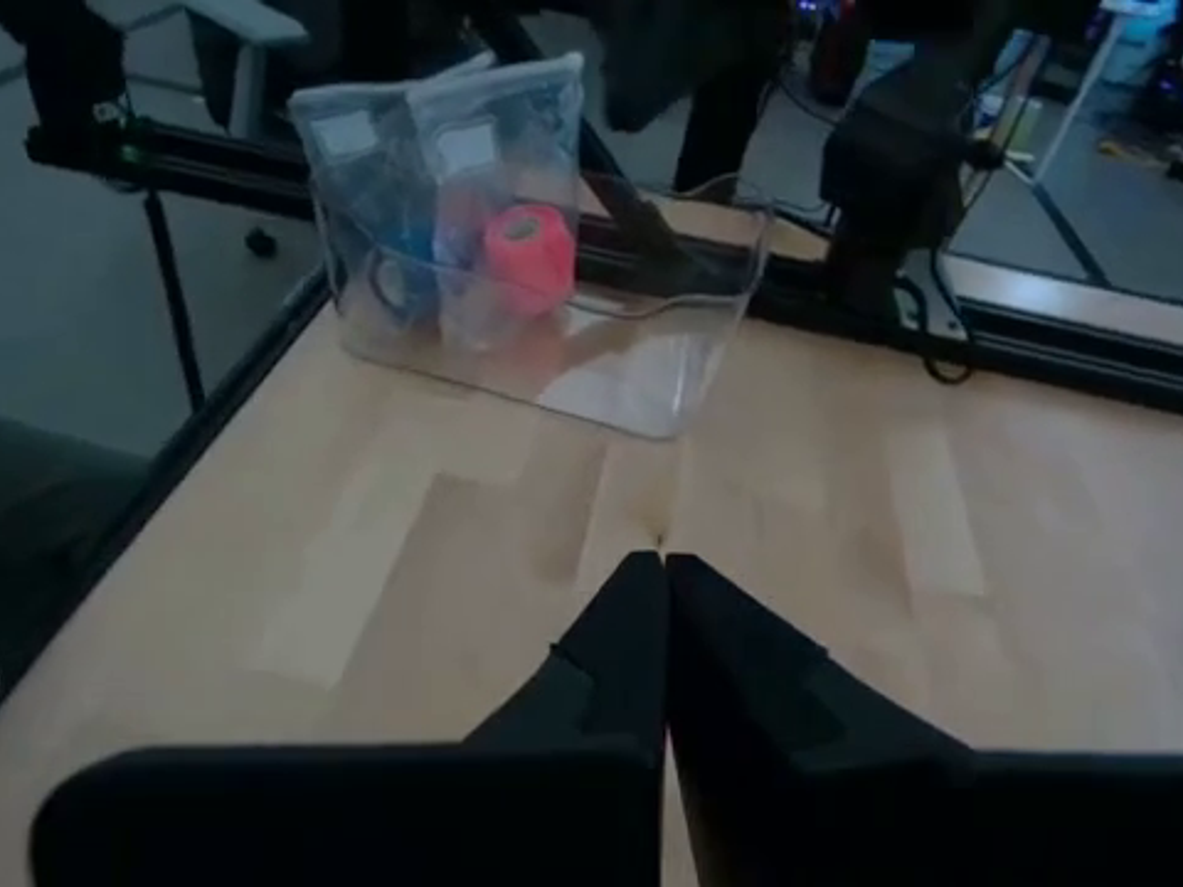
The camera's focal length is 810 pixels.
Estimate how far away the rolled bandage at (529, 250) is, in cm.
53.0
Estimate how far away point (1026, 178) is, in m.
3.296
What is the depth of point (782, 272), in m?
0.621
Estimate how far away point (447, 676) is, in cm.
34.8
